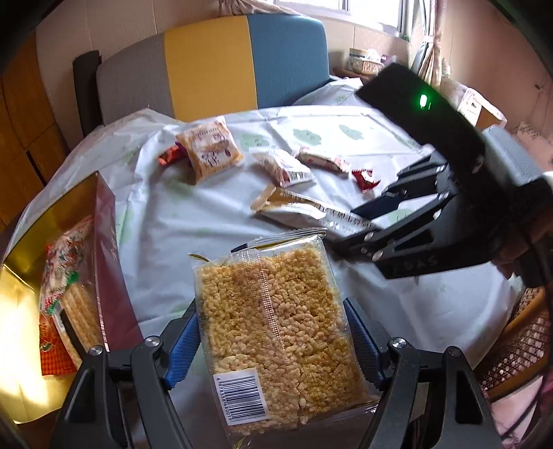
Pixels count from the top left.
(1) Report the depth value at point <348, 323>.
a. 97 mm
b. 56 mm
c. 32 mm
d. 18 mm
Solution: a
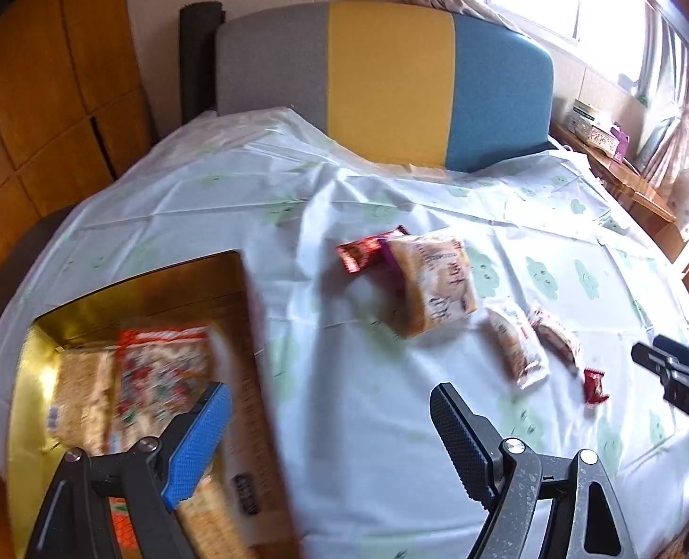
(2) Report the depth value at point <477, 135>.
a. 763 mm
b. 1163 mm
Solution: a
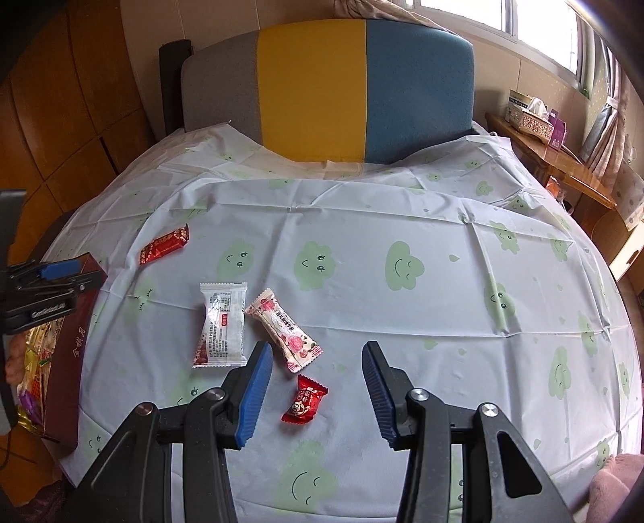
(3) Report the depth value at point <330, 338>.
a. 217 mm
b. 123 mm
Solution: a
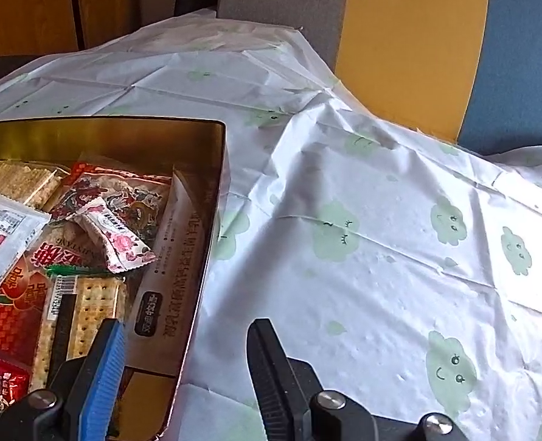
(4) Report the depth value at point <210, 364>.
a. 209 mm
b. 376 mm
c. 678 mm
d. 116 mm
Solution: a
